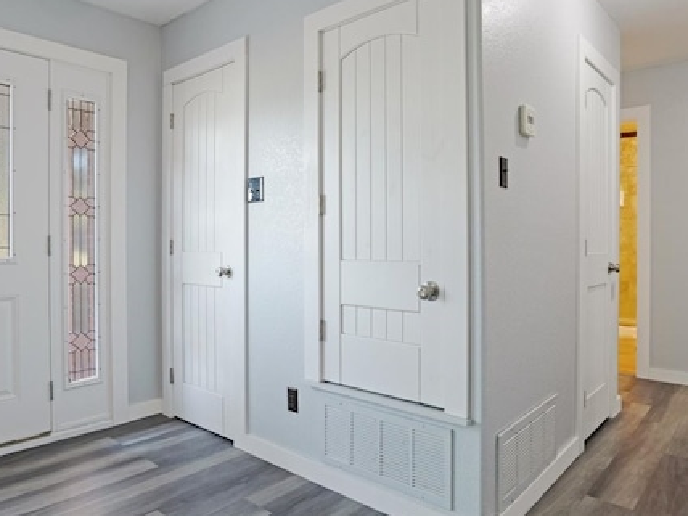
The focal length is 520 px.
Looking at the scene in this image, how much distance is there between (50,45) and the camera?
9.19ft

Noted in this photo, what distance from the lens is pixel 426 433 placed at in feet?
6.66

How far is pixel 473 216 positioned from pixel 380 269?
1.50 feet

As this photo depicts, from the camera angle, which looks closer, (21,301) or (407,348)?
(407,348)

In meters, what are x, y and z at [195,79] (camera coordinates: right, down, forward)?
(-0.90, -1.08, 3.09)

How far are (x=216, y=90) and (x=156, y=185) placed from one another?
2.60 feet

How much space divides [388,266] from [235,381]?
48.1 inches

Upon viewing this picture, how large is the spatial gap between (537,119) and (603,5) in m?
1.37

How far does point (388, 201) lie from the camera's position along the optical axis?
7.02ft

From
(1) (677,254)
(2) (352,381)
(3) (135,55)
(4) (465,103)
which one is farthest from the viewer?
(1) (677,254)

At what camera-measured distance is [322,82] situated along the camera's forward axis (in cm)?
237

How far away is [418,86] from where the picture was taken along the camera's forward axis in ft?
6.67

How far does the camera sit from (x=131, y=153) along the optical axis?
3199 millimetres

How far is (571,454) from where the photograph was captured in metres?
2.66

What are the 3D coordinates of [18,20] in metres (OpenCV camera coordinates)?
(-1.75, -1.28, 2.70)

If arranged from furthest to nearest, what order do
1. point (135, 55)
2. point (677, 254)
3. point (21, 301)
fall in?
point (677, 254) > point (135, 55) > point (21, 301)

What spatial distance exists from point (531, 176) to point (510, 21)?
2.08 ft

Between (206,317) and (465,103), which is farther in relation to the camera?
(206,317)

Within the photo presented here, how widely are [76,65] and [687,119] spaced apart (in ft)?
14.4

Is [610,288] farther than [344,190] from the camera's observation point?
Yes

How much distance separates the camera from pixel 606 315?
3295mm

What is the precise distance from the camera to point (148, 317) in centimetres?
332

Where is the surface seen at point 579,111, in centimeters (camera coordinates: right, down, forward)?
(123, -77, 275)
